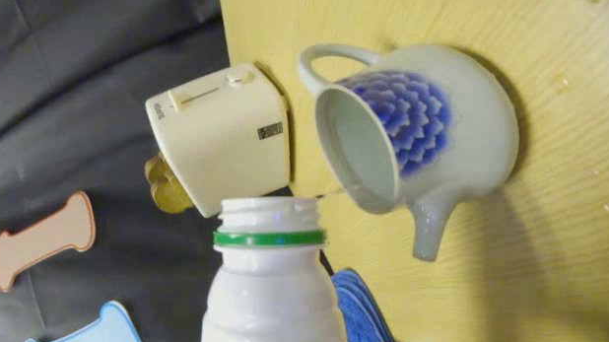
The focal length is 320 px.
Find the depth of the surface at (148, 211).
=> 54.0cm
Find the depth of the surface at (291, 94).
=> 38.5cm
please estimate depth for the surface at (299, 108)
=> 38.5cm
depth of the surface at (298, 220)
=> 9.7cm
